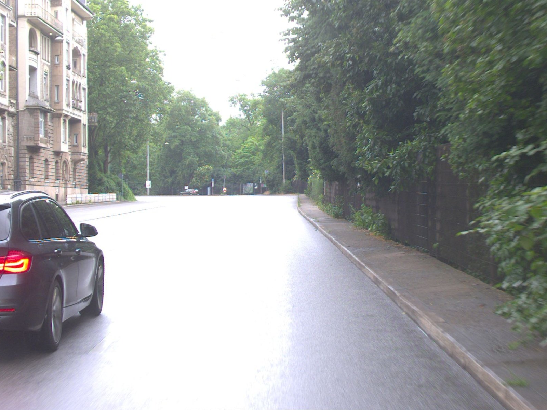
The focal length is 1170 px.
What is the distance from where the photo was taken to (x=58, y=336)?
10.9 meters

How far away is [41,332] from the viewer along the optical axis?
9582 mm

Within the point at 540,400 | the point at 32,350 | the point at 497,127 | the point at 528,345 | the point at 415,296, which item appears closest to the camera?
the point at 540,400

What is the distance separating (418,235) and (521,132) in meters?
12.0

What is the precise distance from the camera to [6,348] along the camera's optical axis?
9.00m

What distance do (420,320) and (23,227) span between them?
16.4 ft

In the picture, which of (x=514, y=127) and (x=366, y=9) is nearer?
(x=514, y=127)

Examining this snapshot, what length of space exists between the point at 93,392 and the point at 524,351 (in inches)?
136

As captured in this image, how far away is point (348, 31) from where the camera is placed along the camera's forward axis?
2430 centimetres

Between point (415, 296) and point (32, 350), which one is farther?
point (415, 296)

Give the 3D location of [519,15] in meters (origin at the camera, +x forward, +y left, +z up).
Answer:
(10.25, -2.15, 1.65)

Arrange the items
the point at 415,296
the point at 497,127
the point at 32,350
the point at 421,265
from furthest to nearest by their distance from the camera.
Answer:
1. the point at 421,265
2. the point at 415,296
3. the point at 497,127
4. the point at 32,350

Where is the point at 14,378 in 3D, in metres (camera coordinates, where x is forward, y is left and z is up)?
(9.06, 2.00, -1.33)

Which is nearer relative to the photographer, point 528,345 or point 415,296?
point 528,345

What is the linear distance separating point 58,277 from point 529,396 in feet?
14.0

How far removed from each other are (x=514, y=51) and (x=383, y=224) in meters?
19.1

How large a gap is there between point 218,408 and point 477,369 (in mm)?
2351

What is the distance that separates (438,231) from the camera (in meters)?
20.8

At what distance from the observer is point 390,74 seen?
64.6 feet

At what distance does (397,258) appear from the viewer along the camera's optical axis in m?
20.6

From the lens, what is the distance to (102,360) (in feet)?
33.2

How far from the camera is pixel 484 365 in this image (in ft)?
30.0

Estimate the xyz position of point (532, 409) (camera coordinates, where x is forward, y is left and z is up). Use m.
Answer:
(7.41, -1.64, -1.29)
